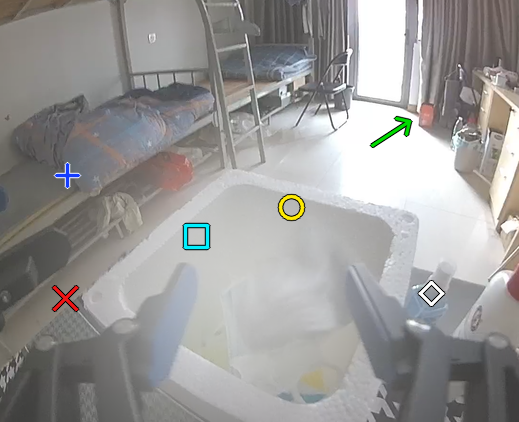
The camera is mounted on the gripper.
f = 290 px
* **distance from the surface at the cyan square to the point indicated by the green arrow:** 3.263 m
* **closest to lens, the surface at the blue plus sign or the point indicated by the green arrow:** the surface at the blue plus sign
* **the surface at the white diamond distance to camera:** 0.211 m
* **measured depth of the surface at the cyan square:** 0.230 m
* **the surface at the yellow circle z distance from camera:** 0.234 m
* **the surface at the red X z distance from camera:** 1.218 m
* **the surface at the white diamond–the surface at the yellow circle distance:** 0.144 m
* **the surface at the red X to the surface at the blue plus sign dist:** 0.629 m
